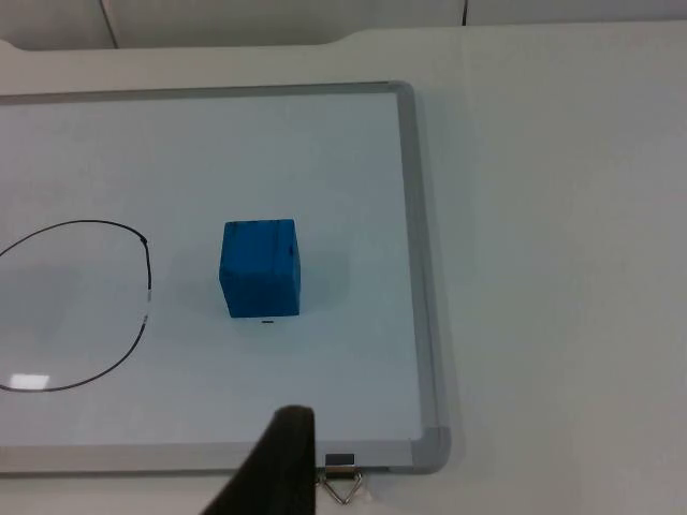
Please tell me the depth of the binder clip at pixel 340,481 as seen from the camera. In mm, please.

Approx. 390mm.

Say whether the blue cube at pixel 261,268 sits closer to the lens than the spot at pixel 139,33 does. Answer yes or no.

Yes.

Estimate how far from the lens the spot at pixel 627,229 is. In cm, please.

Approx. 50.3cm.

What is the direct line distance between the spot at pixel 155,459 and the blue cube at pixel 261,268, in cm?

Approx. 13.4cm.

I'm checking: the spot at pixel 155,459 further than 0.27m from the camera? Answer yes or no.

Yes.

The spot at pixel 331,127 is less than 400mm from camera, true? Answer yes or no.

No.

